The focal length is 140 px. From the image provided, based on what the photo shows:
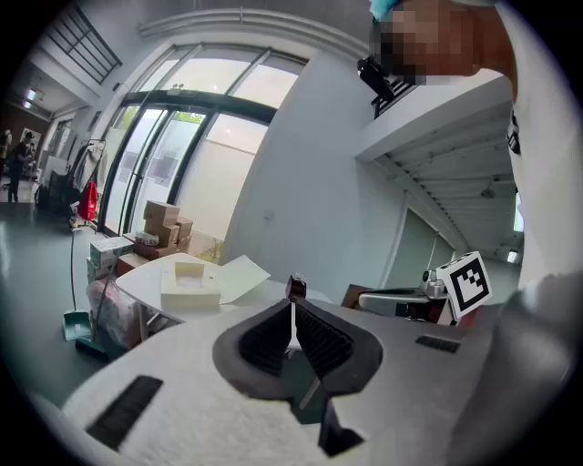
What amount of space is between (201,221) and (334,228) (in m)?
1.75

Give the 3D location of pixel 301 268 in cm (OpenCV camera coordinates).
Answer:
(12.8, 41.9, 160.1)

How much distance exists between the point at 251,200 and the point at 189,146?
52.02 inches

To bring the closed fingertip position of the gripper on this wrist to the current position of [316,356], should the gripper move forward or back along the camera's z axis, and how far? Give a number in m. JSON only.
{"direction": "back", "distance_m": 0.038}

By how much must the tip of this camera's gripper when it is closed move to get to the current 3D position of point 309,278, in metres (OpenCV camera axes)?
(0.213, 0.513, 1.520)

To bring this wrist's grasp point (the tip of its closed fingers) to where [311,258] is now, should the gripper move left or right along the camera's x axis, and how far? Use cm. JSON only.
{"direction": "right", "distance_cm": 24.1}

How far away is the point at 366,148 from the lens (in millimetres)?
1416

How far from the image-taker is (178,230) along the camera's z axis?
1.13 meters

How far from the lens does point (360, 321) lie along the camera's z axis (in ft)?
0.21

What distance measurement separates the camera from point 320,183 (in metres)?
1.59

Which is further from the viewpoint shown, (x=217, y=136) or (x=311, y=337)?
(x=217, y=136)

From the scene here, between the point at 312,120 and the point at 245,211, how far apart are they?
4.886ft

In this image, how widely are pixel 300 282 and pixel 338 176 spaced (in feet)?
4.65

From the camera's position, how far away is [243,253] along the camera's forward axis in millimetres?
1460

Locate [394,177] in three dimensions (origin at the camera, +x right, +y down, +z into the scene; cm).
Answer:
(157.1, -84.9, 171.9)

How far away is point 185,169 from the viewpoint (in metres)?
1.51

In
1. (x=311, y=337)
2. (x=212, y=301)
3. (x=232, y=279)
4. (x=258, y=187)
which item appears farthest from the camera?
(x=258, y=187)

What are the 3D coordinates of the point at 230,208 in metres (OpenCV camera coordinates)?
(-0.793, -0.316, 1.717)

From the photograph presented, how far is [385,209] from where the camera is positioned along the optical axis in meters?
1.82

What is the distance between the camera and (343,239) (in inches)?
66.70

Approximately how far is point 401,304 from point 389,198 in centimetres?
225.2

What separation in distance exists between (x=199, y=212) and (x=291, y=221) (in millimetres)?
1254

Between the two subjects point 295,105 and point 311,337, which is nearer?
point 311,337

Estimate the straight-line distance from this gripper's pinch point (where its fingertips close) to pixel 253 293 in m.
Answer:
0.74

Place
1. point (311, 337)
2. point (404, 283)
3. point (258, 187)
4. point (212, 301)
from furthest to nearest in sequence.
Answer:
1. point (404, 283)
2. point (258, 187)
3. point (212, 301)
4. point (311, 337)

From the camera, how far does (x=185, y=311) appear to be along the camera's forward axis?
0.40 meters
